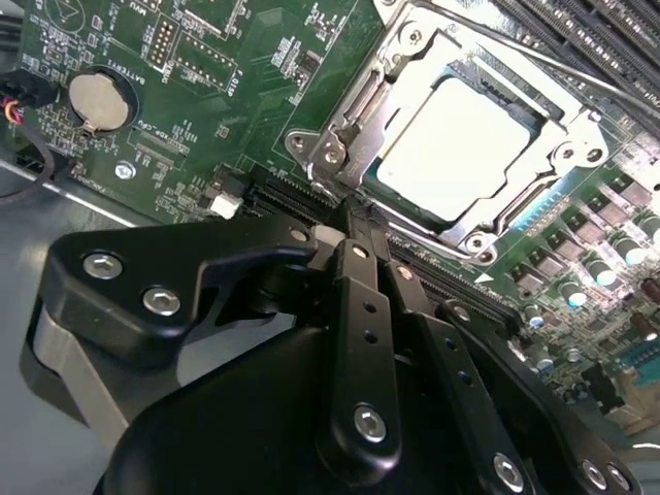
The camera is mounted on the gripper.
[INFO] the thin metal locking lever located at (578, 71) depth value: 13.1 centimeters.
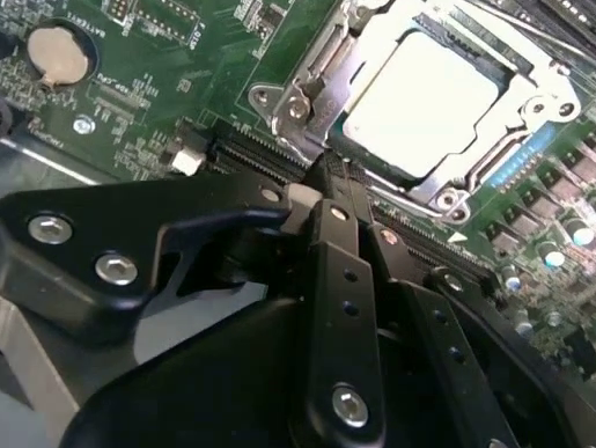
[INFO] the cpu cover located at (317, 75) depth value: 15.2 centimeters.
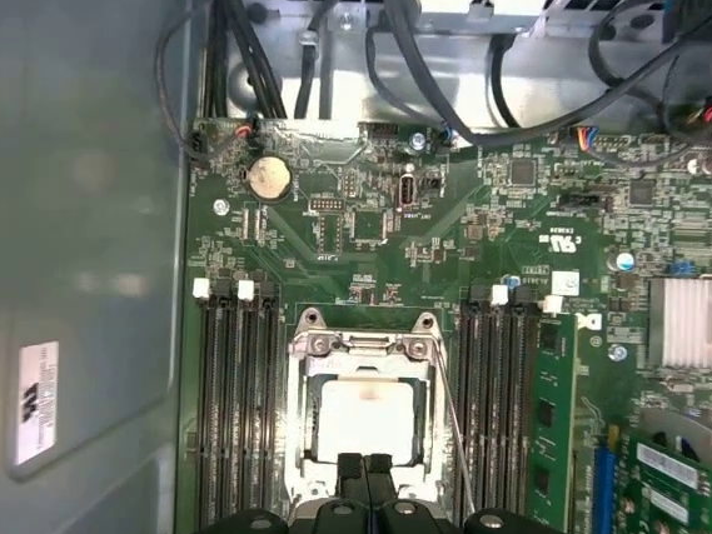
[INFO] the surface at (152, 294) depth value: 20.6 centimeters.
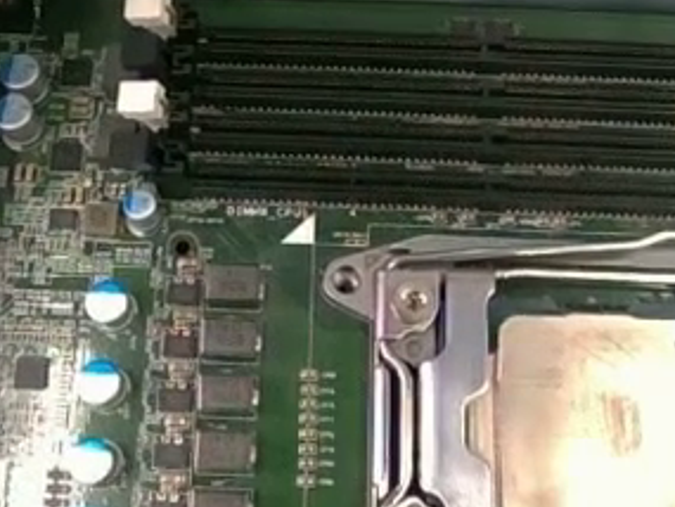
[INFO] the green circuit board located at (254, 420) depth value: 17.5 centimeters.
